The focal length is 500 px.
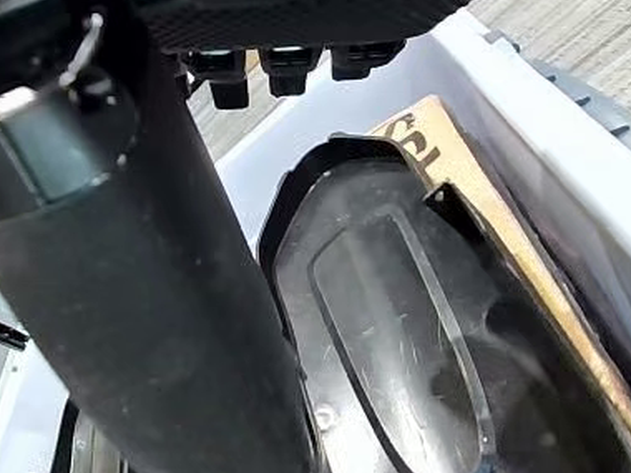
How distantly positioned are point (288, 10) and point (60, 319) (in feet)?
0.16

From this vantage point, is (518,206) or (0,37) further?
(518,206)

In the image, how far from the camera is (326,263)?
0.32 metres

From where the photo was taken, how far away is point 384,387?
0.25m

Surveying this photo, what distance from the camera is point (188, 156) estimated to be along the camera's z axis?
66 millimetres

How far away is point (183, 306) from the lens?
6.9 centimetres

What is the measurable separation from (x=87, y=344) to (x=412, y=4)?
6.1 centimetres

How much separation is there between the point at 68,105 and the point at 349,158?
306mm

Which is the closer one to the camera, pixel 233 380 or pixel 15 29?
pixel 15 29

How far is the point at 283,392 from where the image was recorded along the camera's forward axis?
0.294ft

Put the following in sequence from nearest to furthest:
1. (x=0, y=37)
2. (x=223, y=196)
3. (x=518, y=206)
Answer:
(x=0, y=37), (x=223, y=196), (x=518, y=206)

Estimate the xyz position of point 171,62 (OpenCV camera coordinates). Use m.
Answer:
(-0.021, -0.026, 0.071)

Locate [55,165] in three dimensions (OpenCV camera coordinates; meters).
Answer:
(-0.029, -0.008, 0.053)

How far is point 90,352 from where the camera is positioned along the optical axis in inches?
2.59

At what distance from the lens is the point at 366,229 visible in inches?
12.17

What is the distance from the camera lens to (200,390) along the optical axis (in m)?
0.07

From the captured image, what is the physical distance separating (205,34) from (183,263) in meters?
0.03

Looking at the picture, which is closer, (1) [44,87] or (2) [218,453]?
(1) [44,87]

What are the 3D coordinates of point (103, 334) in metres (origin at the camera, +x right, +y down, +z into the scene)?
(-0.028, 0.013, 0.064)

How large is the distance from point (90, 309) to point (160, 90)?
0.097ft

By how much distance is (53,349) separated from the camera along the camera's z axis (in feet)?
0.22

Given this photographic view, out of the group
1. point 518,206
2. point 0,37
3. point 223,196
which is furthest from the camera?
point 518,206

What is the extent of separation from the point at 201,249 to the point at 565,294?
0.655 feet
